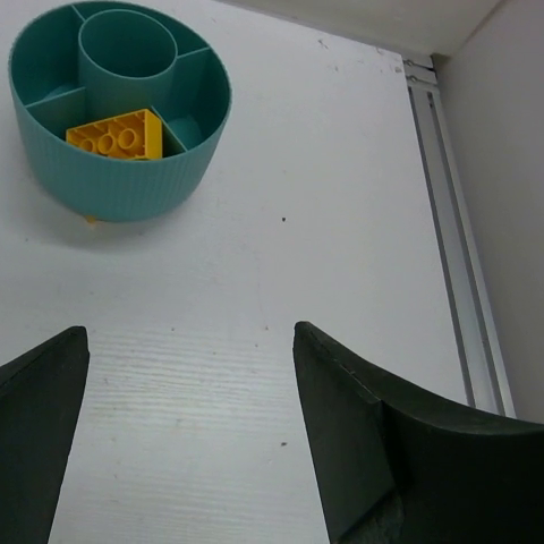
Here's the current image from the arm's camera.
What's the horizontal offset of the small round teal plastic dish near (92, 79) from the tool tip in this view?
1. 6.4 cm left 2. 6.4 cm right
1

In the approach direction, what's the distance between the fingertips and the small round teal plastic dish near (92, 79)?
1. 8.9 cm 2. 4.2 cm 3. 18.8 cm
3

